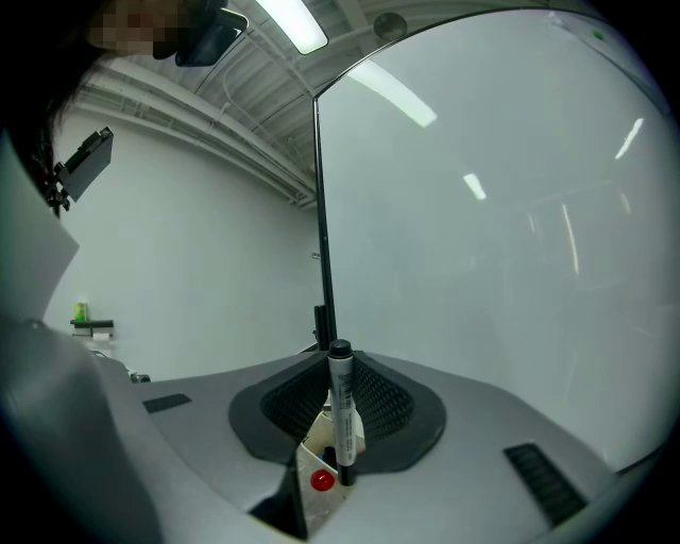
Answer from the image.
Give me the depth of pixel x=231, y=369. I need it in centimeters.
108.6 cm

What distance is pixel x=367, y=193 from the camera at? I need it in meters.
0.223 m

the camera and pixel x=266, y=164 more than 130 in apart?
Nope

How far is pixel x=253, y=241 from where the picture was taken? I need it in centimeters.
153.9 cm

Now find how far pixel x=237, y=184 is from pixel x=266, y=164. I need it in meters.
0.366 m

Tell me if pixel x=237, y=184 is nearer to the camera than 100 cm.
Nope

